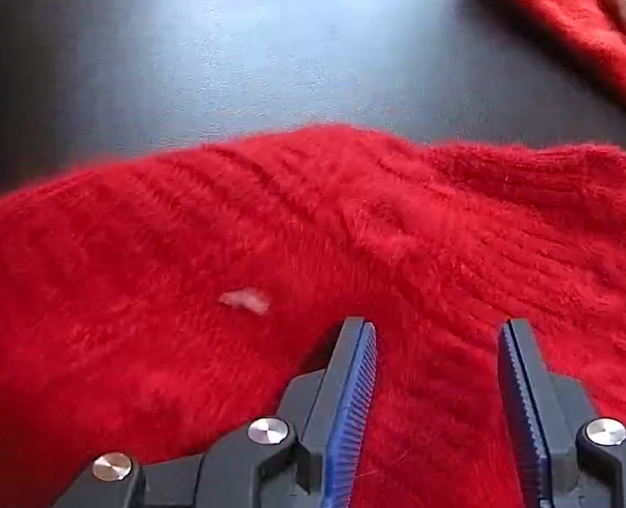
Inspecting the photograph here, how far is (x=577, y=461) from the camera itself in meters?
0.071

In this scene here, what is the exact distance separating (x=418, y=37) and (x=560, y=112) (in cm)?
11.2

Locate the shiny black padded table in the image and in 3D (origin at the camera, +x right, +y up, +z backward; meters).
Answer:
[243,42], at (-0.047, 0.127, -0.302)

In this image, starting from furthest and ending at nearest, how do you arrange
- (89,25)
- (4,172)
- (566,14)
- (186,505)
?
1. (566,14)
2. (89,25)
3. (4,172)
4. (186,505)

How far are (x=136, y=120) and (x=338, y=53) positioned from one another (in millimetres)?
134

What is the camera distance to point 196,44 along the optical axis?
29.4 cm

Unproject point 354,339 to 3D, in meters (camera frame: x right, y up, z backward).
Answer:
(0.008, -0.017, -0.104)

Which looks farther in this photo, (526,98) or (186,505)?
(526,98)

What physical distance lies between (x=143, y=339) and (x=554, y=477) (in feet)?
0.296

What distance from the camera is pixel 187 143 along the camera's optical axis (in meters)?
0.256

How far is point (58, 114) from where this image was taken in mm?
252

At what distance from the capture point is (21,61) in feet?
0.874

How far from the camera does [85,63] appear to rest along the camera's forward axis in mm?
273

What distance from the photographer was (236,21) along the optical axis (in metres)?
0.310

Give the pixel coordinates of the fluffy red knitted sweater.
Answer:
(294,279)

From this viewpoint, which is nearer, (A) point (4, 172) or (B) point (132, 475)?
(B) point (132, 475)

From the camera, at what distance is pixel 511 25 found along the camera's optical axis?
1.209ft

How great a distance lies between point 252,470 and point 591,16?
1.370ft

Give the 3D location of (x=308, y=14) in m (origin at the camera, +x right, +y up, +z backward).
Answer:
(-0.008, 0.159, -0.327)
